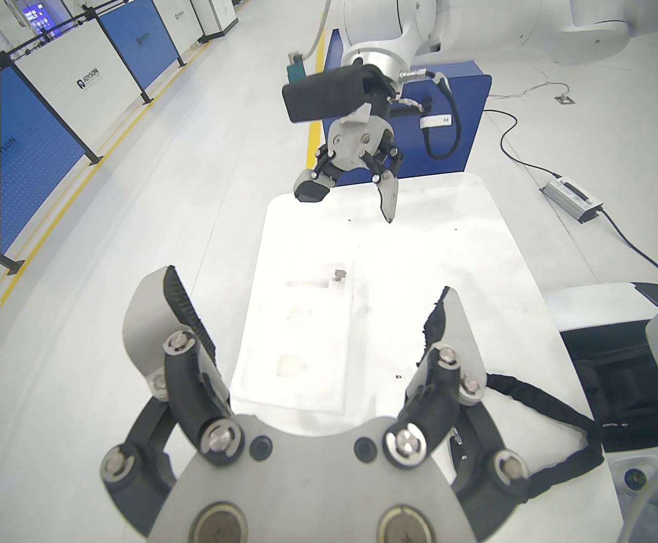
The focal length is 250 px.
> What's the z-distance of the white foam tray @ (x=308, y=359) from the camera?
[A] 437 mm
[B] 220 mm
A
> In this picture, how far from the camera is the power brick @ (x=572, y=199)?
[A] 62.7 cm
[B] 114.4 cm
B
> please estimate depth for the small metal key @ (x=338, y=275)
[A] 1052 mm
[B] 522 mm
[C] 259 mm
B
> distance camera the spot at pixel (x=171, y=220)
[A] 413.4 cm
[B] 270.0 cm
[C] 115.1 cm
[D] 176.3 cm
D
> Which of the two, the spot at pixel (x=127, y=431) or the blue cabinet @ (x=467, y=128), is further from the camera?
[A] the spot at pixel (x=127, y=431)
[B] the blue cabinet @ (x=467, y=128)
A
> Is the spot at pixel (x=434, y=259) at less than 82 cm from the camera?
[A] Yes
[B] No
A
